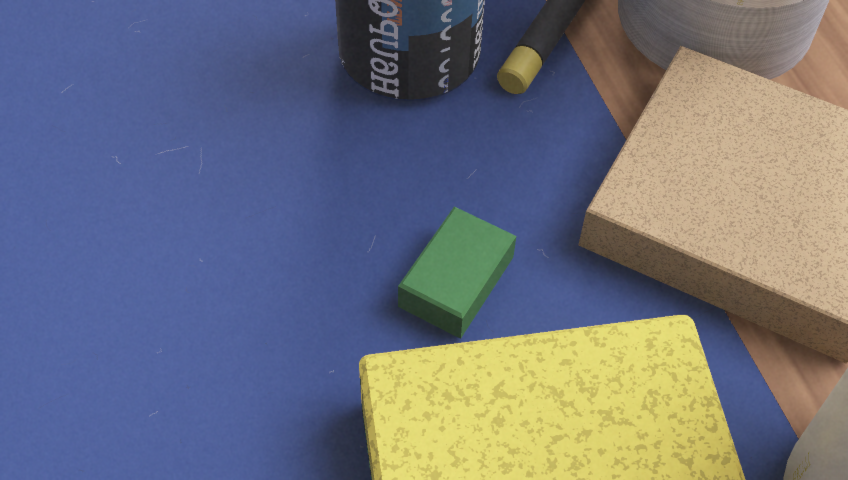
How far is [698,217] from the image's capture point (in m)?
0.37

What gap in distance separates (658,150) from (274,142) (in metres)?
0.13

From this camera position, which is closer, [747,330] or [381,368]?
[381,368]

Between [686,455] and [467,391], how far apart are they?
6.2cm

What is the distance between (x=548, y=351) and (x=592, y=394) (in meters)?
0.02

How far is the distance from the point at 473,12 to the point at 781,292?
13.9 centimetres

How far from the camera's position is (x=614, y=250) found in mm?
377

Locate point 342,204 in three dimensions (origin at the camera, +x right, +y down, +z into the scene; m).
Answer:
(-0.028, -0.012, 0.394)

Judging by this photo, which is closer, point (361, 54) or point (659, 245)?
point (659, 245)

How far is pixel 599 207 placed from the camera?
0.37 meters

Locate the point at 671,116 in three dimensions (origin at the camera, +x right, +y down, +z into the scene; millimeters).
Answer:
(84, -42, 390)

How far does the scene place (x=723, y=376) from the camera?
35.9 cm

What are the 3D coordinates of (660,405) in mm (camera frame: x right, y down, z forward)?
(66, 46, 319)

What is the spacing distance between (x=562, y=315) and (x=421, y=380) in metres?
0.07

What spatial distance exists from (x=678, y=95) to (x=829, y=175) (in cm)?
5.7

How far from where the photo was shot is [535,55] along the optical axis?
419 mm

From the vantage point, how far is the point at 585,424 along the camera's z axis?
315 millimetres

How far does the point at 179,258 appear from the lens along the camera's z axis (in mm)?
381

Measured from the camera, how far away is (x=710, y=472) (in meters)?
0.31

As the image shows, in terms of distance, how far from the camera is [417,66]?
0.40 meters

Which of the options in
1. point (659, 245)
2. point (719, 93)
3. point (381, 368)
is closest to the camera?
point (381, 368)

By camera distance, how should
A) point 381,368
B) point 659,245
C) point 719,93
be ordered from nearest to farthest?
point 381,368 < point 659,245 < point 719,93
